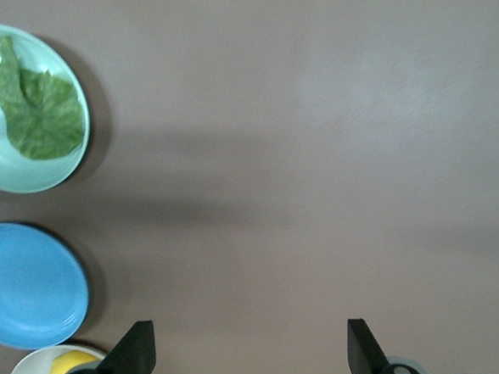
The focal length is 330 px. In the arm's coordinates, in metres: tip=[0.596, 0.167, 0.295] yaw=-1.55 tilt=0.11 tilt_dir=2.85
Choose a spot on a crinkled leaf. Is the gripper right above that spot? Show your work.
Crinkled leaf: pixel (40, 105)
Where the gripper would land: (270, 201)
Gap right in the picture: about -0.288 m
Gap up in the picture: about 0.130 m
Picture right, in the arm's axes = (cos(yaw), sin(yaw)) = (cos(-1.55), sin(-1.55)) = (0.021, -1.000)
Picture up, in the arm's axes = (-sin(yaw), cos(yaw)) = (1.000, 0.021)
Move = gap right * picture right + gap up * picture up = -0.288 * (0.021, -1.000) + 0.130 * (1.000, 0.021) = (0.124, 0.291) m
New position = tip + move = (0.596, 0.167) + (0.124, 0.291) = (0.720, 0.458) m
Distance to move = sqrt(0.124^2 + 0.291^2) = 0.316 m
Lined up (within 0.02 m)? 0.316 >= 0.02, so no
